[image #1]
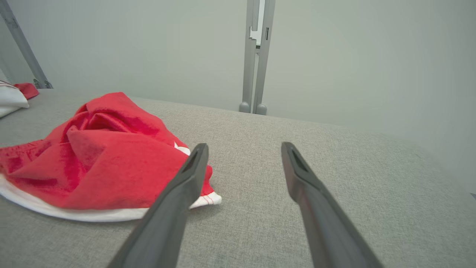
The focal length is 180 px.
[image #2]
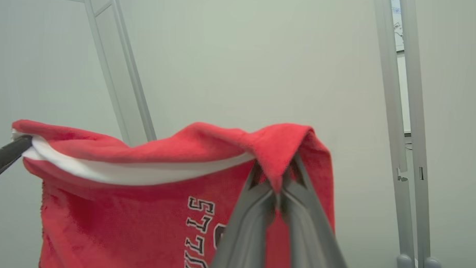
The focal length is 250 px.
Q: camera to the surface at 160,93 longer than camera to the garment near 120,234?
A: yes
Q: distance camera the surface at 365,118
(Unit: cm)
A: ~64.0 cm
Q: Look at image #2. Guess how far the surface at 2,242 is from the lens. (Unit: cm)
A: ~79.0 cm
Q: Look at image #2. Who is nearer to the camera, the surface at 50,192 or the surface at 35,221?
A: the surface at 50,192
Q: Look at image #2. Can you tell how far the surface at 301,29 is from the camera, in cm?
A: ~69.3 cm
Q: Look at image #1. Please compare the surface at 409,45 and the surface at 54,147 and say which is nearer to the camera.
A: the surface at 54,147
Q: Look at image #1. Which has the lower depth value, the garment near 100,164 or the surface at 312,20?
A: the garment near 100,164
